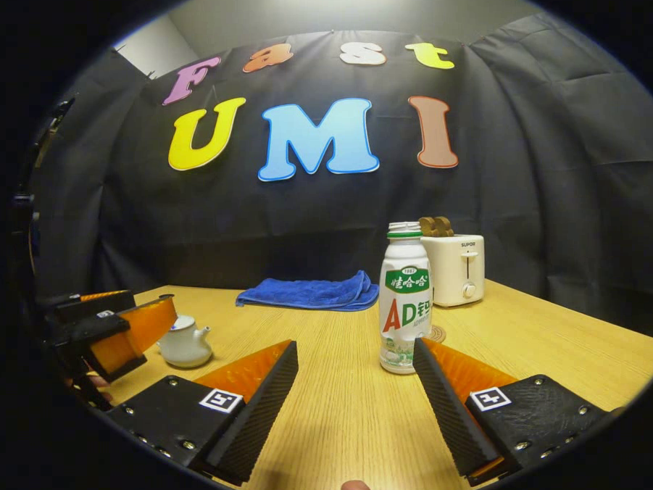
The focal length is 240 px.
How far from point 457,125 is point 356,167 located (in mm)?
417

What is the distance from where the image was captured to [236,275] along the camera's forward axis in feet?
2.305

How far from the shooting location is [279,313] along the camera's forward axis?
478 mm

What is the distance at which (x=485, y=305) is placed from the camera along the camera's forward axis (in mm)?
390

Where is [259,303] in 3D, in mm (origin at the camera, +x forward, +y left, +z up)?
(542, 168, -162)

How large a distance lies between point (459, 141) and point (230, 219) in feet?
2.603

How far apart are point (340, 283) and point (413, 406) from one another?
460mm

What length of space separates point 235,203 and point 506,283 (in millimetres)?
913

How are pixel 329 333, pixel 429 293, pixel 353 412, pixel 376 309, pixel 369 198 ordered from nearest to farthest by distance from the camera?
pixel 353 412
pixel 429 293
pixel 329 333
pixel 376 309
pixel 369 198

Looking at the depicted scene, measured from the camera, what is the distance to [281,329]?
0.390 metres

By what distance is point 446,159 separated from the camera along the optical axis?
61.5cm

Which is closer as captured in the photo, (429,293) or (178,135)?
(429,293)

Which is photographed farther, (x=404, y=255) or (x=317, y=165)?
(x=317, y=165)

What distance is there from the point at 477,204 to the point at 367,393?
697 mm

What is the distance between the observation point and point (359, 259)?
65.2 cm

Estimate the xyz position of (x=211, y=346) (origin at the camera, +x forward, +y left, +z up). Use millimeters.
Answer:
(308, 191, -182)

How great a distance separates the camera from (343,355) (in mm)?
284

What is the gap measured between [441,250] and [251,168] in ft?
1.924

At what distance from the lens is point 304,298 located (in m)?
0.524

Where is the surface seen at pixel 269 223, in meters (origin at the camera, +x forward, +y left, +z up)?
(0.663, 0.169, 0.070)

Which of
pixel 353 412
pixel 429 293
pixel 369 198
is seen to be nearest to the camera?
pixel 353 412

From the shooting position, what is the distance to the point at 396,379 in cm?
21.0

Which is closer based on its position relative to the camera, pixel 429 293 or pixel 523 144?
pixel 429 293
